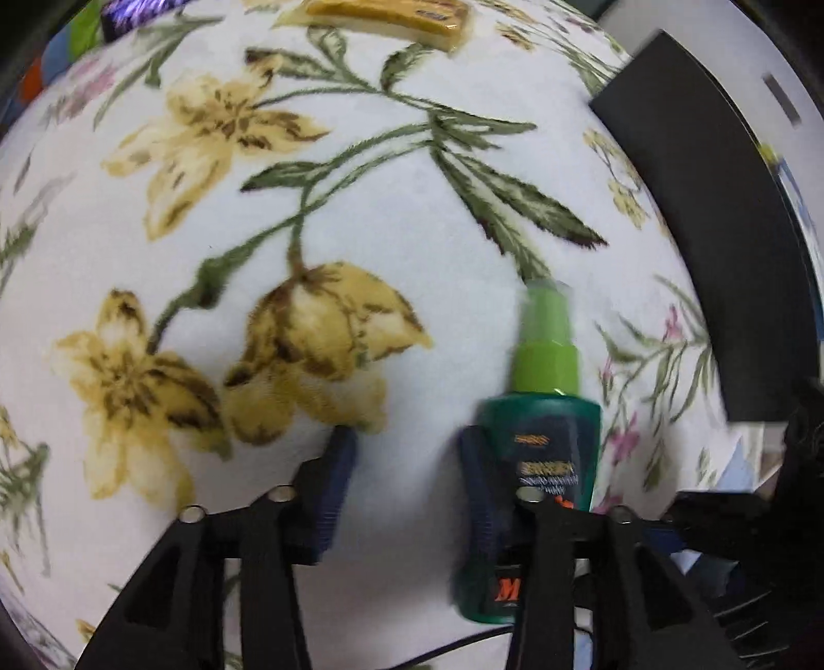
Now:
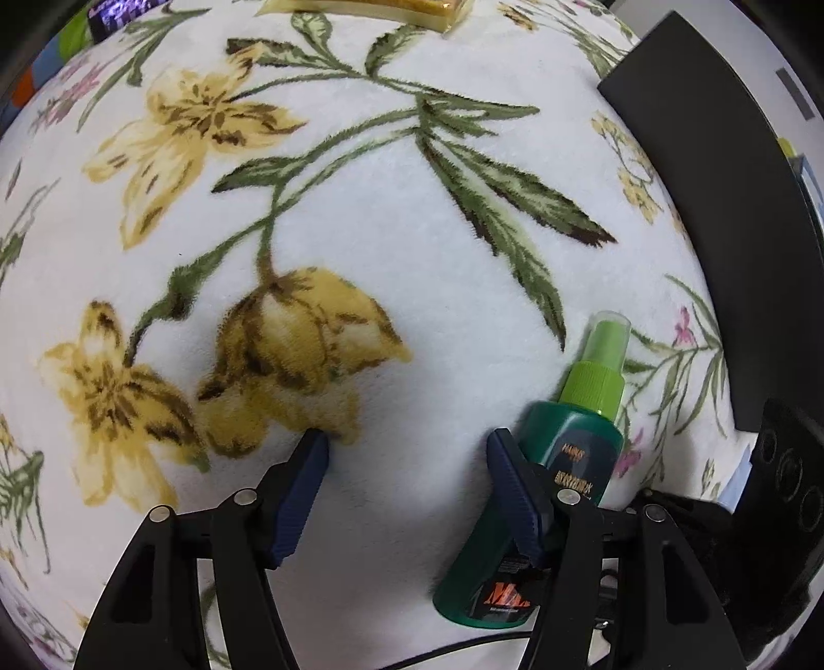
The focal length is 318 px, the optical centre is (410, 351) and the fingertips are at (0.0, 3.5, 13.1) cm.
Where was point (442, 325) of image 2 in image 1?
[460, 315]
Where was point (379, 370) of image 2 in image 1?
[404, 356]
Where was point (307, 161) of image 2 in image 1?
[332, 166]
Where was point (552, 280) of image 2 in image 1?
[552, 277]
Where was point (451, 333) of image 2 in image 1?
[468, 323]
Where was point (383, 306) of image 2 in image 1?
[406, 297]
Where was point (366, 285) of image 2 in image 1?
[391, 278]
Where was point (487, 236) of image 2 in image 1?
[495, 237]
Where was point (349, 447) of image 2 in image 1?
[376, 435]
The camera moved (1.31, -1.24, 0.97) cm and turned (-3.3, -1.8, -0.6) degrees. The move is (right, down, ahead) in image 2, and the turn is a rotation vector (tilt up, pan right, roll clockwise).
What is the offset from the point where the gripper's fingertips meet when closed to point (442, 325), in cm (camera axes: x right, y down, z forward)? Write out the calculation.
Same point in image 1: (460, 315)
Lens distortion: small
Corrected for the turn = (460, 315) rotated by (3.3, 1.8, 0.6) degrees = (471, 297)
Shift in x = 471 - 442 = 29 px
Pixels from centre = 471 - 410 = 61 px
Depth = (focal length * move right - pixels from centre * move ahead) / shift = (318 * 1.31 - 61 * 0.97) / 29 = (416.58 - 59.17) / 29 = 357.41 / 29 = 12.3 cm
Right of the camera = (x - centre x) * depth / focal length = (442 - 410) * 12.3 / 318 = 1.2 cm
Down from the camera = (y - centre y) * depth / focal length = (325 - 351) * 12.3 / 318 = -1.0 cm
Offset = (right, down, depth) - fingertips = (1.2, -1.0, 12.3) - (0.0, 3.5, 13.1) = (1.2, -4.5, -0.8) cm
Between the fingers? no
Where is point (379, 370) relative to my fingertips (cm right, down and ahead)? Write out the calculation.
Same point in image 1: (404, 356)
Lens distortion: small
Corrected for the turn = (404, 356) rotated by (3.3, 1.8, 0.6) degrees = (414, 338)
Shift in x = 414 - 379 = 35 px
Pixels from centre = 414 - 410 = 4 px
Depth = (focal length * move right - pixels from centre * move ahead) / shift = (318 * 1.31 - 4 * 0.97) / 35 = (416.58 - 3.88) / 35 = 412.7 / 35 = 11.8 cm
Right of the camera = (x - centre x) * depth / focal length = (379 - 410) * 11.8 / 318 = -1.2 cm
Down from the camera = (y - centre y) * depth / focal length = (370 - 351) * 11.8 / 318 = 0.7 cm
Offset = (right, down, depth) - fingertips = (-1.2, 0.7, 11.8) - (0.0, 3.5, 13.1) = (-1.2, -2.8, -1.3) cm
Between the fingers? no
